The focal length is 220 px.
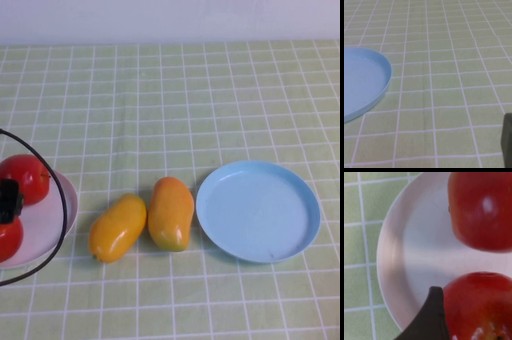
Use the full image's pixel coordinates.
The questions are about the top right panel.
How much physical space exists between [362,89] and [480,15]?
0.353m

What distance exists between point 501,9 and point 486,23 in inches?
3.73

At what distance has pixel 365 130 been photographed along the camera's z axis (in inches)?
11.35

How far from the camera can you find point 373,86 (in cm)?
35.4

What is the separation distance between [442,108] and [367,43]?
0.239 metres

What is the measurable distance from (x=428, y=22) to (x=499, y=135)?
13.59 inches

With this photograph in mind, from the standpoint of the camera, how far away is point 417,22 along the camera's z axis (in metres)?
0.532

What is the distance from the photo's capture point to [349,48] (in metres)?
0.418

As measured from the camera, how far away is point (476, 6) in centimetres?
59.1

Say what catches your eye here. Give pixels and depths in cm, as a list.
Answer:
- blue plate (349, 80): 36.8 cm

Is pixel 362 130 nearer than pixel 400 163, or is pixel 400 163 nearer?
pixel 400 163

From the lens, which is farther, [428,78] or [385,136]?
[428,78]

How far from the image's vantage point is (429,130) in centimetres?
28.2

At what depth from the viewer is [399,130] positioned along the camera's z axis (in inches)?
11.23

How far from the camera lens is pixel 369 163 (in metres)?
0.251

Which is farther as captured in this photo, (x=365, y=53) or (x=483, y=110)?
(x=365, y=53)

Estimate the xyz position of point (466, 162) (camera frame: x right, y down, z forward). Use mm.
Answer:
(43, 88, 246)

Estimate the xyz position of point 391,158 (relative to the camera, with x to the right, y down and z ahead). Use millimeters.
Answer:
(-42, 86, 255)
